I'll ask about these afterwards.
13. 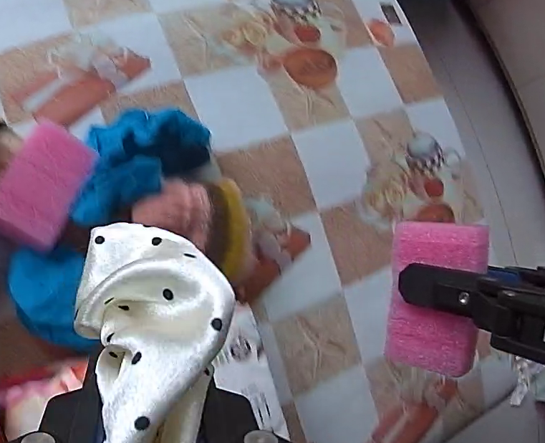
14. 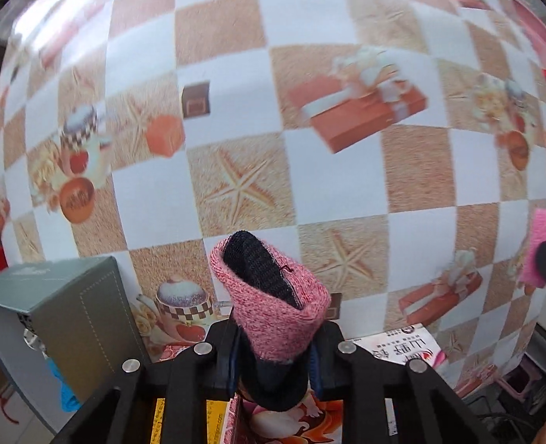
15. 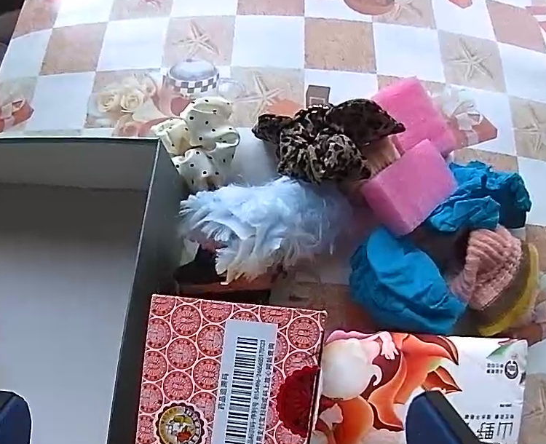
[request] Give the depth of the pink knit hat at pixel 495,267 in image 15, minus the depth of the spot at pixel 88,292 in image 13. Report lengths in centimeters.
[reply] 20.3 centimetres
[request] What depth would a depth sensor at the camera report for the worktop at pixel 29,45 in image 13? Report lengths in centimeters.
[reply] 26.7 centimetres
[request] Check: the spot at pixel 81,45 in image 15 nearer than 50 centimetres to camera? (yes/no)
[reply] Yes
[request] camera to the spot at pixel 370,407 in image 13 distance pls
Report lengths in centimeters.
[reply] 33.2 centimetres
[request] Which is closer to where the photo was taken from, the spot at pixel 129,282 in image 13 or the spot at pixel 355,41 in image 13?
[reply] The spot at pixel 129,282 in image 13
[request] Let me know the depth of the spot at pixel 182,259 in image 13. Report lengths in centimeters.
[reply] 9.3 centimetres
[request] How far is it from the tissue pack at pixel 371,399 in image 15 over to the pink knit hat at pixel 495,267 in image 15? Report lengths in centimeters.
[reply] 12.9 centimetres
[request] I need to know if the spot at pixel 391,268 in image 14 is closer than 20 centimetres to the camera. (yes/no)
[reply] Yes
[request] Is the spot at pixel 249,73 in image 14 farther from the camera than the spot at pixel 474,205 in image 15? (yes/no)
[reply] No
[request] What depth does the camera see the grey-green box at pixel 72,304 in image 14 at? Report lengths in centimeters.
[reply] 11.0 centimetres
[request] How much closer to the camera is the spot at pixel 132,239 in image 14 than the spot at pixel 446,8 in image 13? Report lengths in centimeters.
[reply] 113.5 centimetres
